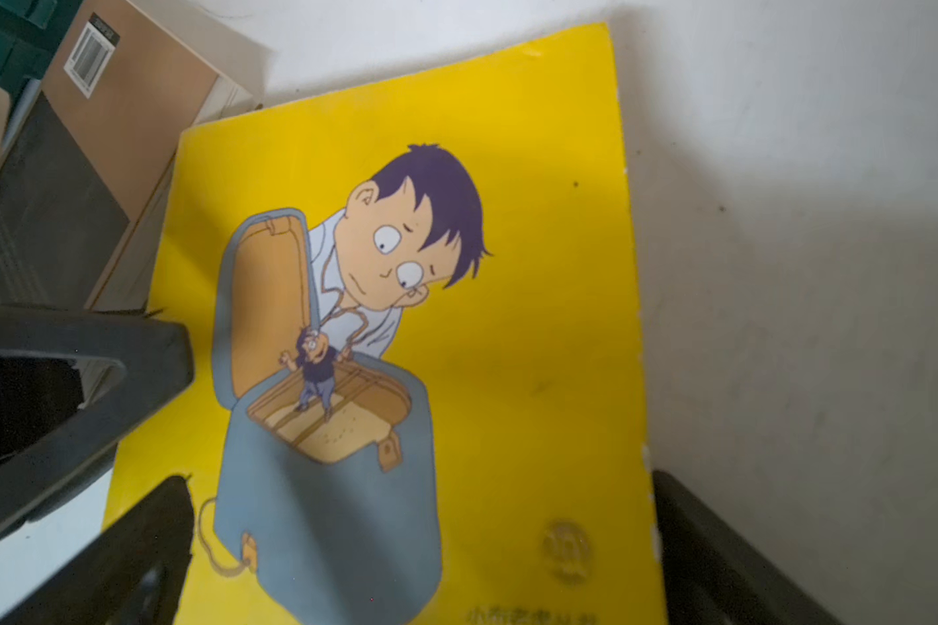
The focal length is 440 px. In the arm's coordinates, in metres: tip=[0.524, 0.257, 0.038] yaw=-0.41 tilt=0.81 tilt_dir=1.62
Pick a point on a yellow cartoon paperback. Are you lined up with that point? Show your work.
Yellow cartoon paperback: pixel (516, 245)
Going straight down, the gripper lands at: (409, 504)
Offset right in the picture ≈ 0.025 m
Offset up in the picture ≈ 0.051 m
Picture right, in the arm's axes = (cos(yaw), sin(yaw)) = (cos(-0.41), sin(-0.41)) = (0.917, -0.399)
Picture up, in the arm's axes = (-sin(yaw), cos(yaw)) = (0.399, 0.917)
Move = offset right × picture right + offset up × picture up = 0.025 × (0.917, -0.399) + 0.051 × (0.399, 0.917) = (0.043, 0.037) m
New position = tip + move = (0.524, 0.257) + (0.043, 0.037) = (0.567, 0.294) m
Distance to move = √(0.043² + 0.037²) = 0.057 m
Lined up (within 0.02 m)? 0.057 ≥ 0.02, so no
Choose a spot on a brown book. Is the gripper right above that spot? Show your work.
Brown book: pixel (130, 88)
Going straight down, the gripper lands at: (409, 504)
Offset right in the picture ≈ -0.134 m
Offset up in the picture ≈ 0.133 m
Picture right, in the arm's axes = (cos(yaw), sin(yaw)) = (cos(-0.41), sin(-0.41)) = (0.917, -0.399)
Picture up, in the arm's axes = (-sin(yaw), cos(yaw)) = (0.399, 0.917)
Move = offset right × picture right + offset up × picture up = -0.134 × (0.917, -0.399) + 0.133 × (0.399, 0.917) = (-0.070, 0.175) m
New position = tip + move = (0.524, 0.257) + (-0.070, 0.175) = (0.454, 0.432) m
Distance to move = √((-0.070)² + 0.175²) = 0.188 m
Lined up (within 0.02 m)? 0.188 ≥ 0.02, so no
